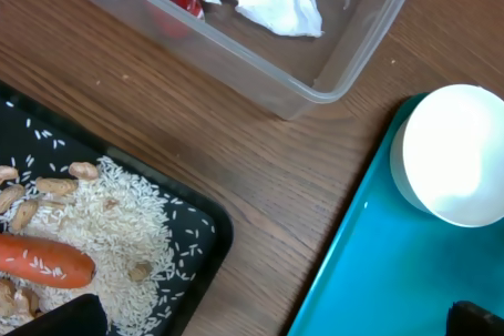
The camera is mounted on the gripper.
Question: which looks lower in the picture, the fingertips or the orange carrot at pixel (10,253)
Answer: In the picture, the fingertips appear lower than the orange carrot at pixel (10,253).

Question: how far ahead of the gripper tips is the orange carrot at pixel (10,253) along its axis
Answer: The orange carrot at pixel (10,253): 5.3 in.

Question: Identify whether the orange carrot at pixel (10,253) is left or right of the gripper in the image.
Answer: From what I can see, left.

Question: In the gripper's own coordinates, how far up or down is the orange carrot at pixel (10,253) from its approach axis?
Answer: You'd move 3.1 in down.

